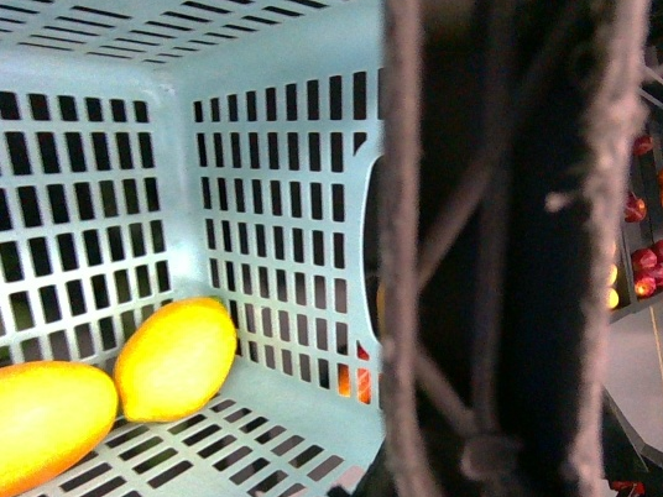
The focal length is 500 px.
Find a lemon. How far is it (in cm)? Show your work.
Position in the image: (177, 359)
Opposite edges: (151, 316), (198, 410)
Size in pixels = √((198 - 151)² + (410 - 316)²) = 105 px
True size ≈ 6.4 cm
Distance from the camera = focal length × true size / size in pixels = 500 × 6.4 / 105 = 30.5 cm
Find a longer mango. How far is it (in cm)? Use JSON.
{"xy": [43, 419], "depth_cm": 23.8}
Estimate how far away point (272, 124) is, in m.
0.274
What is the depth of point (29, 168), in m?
0.258
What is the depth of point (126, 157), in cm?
29.4
